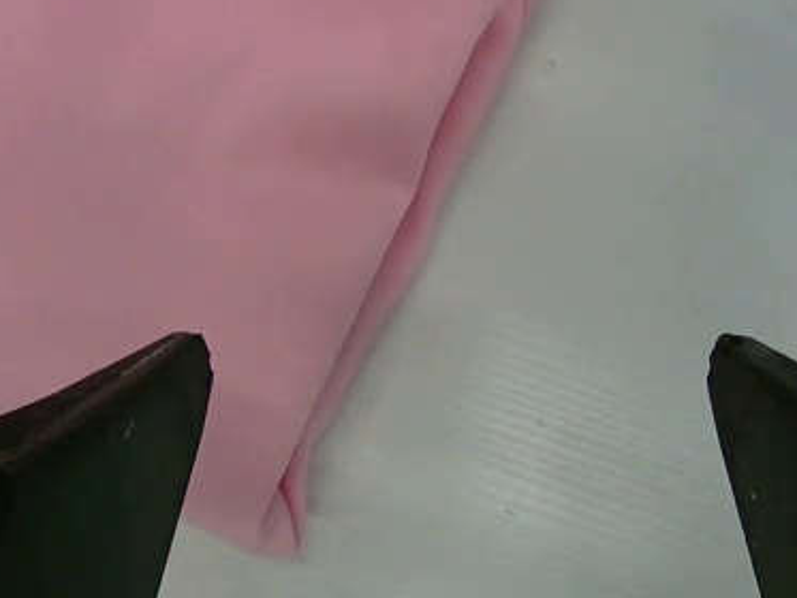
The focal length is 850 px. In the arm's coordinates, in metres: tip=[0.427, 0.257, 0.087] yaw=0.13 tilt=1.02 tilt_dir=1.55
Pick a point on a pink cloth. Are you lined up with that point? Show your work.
Pink cloth: at (154, 5)
Going straight down, the gripper lands at: (386, 355)
Offset right in the picture ≈ -0.058 m
Offset up in the picture ≈ 0.077 m
Picture right, in the arm's axes = (cos(yaw), sin(yaw)) = (cos(0.13), sin(0.13)) = (0.992, 0.130)
Picture up, in the arm's axes = (-sin(yaw), cos(yaw)) = (-0.130, 0.992)
Move = offset right × picture right + offset up × picture up = -0.058 × (0.992, 0.130) + 0.077 × (-0.130, 0.992) = (-0.068, 0.069) m
Goal = tip + move = (0.427, 0.257) + (-0.068, 0.069) = (0.359, 0.326) m
Distance to move = √((-0.068)² + 0.069²) = 0.097 m
Lined up (within 0.02 m)? 0.097 ≥ 0.02, so no
